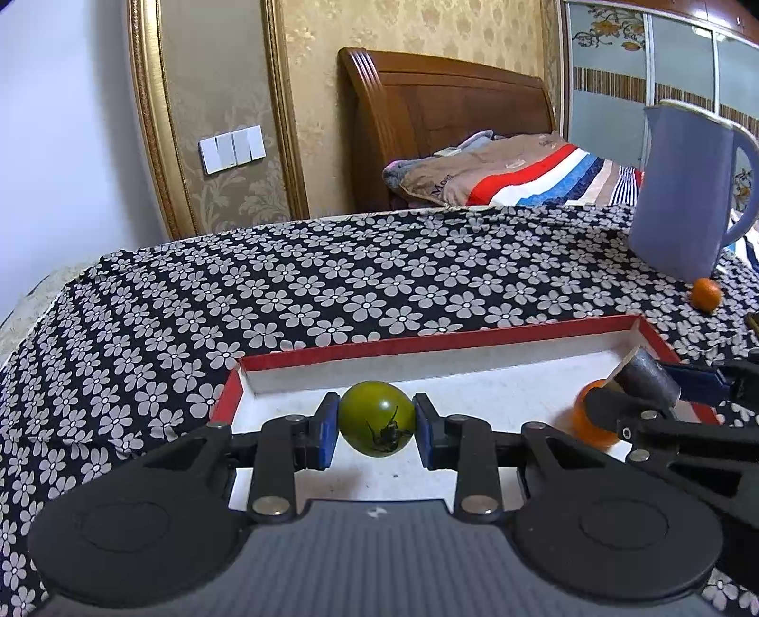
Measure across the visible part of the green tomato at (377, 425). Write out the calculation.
Actual size ≈ 3.1 cm
Endpoints: (377, 380), (377, 457)
Apparent size = 457 − 380 = 77 px
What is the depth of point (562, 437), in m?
0.084
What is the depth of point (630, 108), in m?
2.123
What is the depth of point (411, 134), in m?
1.103
